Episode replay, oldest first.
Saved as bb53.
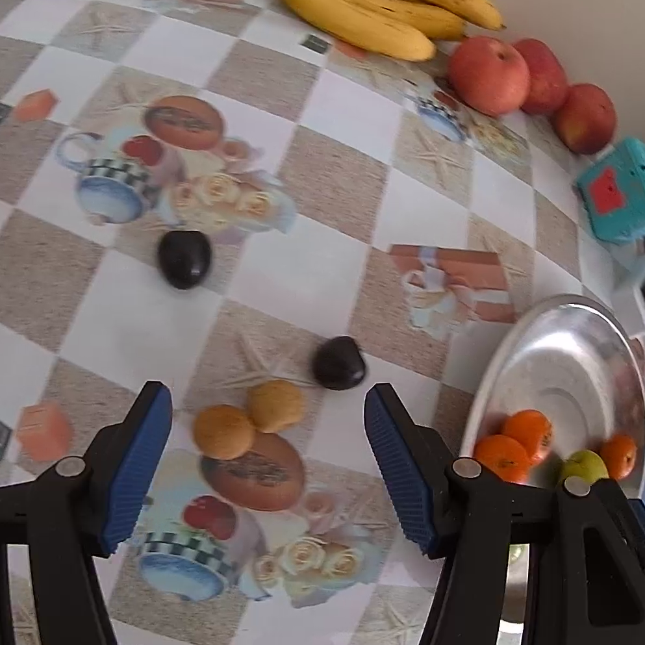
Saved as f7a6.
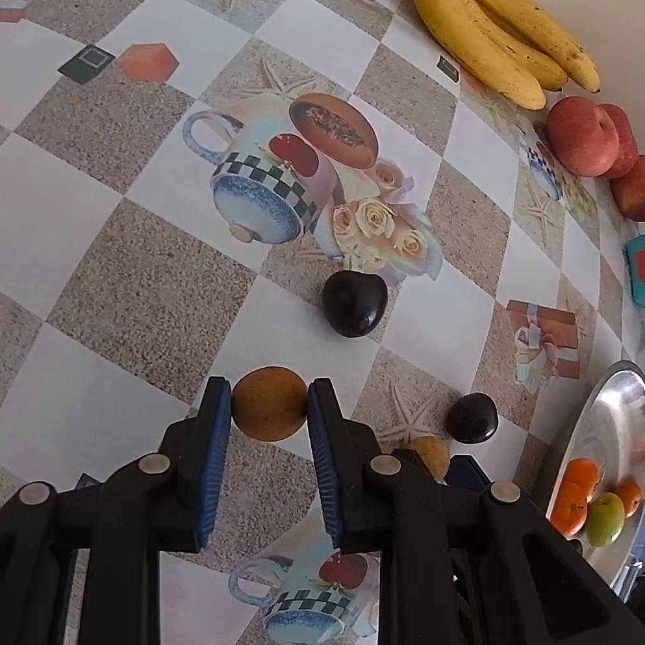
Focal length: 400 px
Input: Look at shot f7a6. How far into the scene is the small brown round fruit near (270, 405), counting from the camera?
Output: roughly 123 mm
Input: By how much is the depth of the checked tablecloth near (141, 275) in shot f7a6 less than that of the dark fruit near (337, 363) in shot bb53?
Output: 30 mm
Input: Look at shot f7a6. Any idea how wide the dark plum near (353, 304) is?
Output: roughly 28 mm
